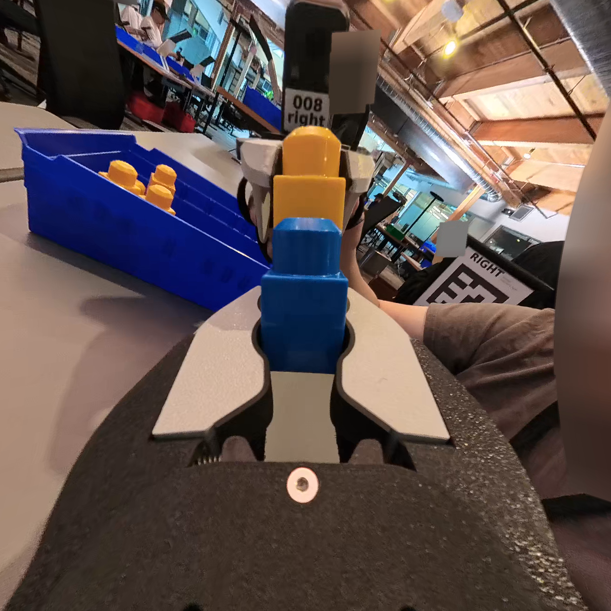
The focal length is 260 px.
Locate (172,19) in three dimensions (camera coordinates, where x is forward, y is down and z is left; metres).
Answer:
(4.540, -5.070, 2.365)

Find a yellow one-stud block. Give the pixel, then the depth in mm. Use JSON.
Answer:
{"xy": [308, 195], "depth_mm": 115}

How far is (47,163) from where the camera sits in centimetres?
23.6

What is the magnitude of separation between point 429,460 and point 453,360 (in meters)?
0.409

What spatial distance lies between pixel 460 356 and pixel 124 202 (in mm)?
483

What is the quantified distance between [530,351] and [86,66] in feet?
5.032

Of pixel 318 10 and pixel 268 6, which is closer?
pixel 318 10

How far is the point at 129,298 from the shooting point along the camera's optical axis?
0.289m

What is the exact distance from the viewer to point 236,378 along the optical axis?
7.6cm

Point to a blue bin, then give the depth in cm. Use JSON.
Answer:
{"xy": [132, 237], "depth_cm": 28.4}

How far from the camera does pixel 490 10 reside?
2.971m

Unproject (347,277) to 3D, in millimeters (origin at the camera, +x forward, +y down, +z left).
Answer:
(352, -39, -58)

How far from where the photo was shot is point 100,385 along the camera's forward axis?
0.676 ft

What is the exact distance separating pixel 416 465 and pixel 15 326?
0.293 metres

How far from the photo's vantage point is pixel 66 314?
233 mm

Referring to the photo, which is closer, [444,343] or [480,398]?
[480,398]

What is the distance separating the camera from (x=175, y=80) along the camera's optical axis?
10.580ft

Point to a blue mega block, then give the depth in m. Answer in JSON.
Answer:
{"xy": [302, 317], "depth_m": 0.096}

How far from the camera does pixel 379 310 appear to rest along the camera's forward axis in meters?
0.109

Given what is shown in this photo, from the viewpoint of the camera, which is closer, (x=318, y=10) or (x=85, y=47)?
(x=318, y=10)
